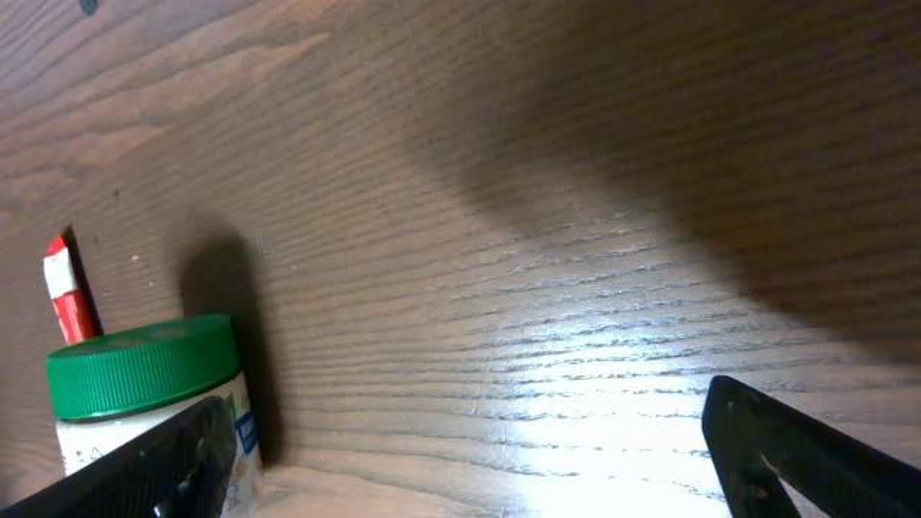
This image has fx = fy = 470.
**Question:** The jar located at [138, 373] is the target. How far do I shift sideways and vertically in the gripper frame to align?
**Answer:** left by 0.116 meters, down by 0.038 meters

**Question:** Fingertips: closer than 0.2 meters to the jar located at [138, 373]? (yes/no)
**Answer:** yes

